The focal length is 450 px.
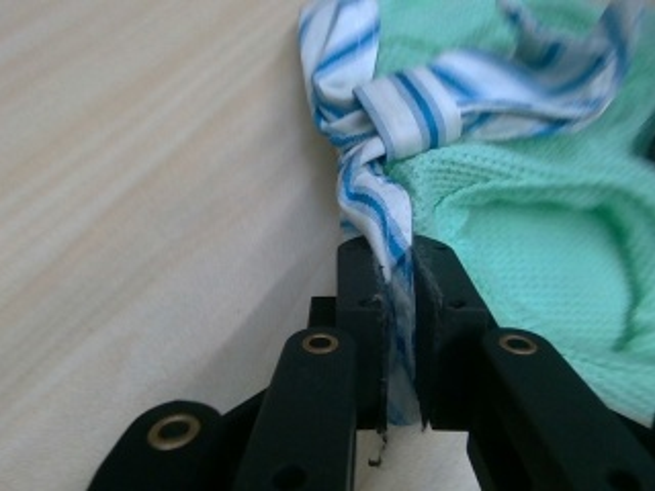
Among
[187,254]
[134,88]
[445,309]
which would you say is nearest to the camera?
[445,309]

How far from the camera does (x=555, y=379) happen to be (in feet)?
0.194

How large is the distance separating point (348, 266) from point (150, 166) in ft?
0.270

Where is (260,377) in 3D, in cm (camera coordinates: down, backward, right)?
(3.4, -11.7, -1.7)

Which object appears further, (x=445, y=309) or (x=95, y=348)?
(x=95, y=348)

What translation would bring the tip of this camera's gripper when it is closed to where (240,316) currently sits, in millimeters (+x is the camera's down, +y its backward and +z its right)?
(12, -10, -40)

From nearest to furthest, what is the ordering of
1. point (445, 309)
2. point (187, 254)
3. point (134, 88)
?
1. point (445, 309)
2. point (187, 254)
3. point (134, 88)

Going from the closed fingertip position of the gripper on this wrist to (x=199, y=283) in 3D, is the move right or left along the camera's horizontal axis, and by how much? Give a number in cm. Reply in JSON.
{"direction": "left", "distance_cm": 5.1}

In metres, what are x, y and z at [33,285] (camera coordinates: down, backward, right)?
(0.011, -0.125, -0.080)

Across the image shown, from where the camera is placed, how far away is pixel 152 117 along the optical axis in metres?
0.147

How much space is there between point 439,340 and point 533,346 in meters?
0.015

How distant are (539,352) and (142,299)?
0.332 feet

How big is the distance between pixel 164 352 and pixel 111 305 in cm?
2.0

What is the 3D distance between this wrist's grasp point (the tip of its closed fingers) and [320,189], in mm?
40

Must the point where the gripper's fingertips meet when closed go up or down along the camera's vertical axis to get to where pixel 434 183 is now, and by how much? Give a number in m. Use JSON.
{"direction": "up", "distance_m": 0.023}

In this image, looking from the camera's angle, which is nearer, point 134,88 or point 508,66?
point 508,66

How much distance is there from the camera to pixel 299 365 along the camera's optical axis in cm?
6.6

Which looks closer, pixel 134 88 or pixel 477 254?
pixel 477 254

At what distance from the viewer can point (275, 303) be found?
4.90 inches

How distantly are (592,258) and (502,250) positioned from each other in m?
0.024

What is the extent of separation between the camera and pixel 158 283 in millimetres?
126

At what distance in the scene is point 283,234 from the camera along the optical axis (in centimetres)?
13.3

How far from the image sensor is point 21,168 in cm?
13.8

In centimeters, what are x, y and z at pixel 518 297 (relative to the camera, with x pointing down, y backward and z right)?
(1.3, -10.6, 4.7)

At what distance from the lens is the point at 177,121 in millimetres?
147

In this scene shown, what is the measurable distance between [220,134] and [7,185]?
0.063 metres

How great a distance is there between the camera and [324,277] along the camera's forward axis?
128 mm
